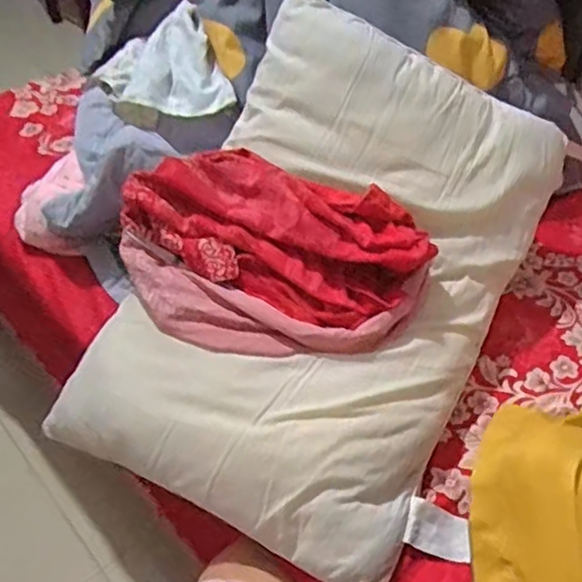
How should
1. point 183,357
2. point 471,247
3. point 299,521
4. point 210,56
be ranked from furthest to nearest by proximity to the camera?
point 210,56, point 471,247, point 183,357, point 299,521

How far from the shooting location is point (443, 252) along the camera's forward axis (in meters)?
0.775

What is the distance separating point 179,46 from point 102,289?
1.189 ft

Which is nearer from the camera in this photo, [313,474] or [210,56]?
[313,474]

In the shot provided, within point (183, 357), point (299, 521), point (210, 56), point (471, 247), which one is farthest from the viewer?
point (210, 56)

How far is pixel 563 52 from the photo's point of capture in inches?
39.02

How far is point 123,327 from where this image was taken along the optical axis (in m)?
0.757

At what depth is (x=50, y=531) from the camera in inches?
72.63

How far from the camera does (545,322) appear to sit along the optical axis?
871 mm

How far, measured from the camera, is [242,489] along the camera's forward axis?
0.656m

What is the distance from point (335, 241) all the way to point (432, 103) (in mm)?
222

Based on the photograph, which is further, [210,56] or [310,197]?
[210,56]

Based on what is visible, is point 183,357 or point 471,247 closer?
point 183,357

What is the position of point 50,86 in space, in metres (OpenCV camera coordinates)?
(-0.445, -0.379, 1.281)

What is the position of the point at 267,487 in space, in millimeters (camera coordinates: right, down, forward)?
(-23, 192, 650)

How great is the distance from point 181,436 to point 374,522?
0.704ft

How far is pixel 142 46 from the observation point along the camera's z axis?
40.61 inches

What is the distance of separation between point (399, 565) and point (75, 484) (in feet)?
3.969

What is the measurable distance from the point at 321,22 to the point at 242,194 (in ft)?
0.785

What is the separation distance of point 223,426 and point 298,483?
0.325 feet

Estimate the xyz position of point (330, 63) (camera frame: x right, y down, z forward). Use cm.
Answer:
(4.9, -27.6, 81.4)

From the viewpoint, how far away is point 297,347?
704mm

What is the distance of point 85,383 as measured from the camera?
0.757 meters
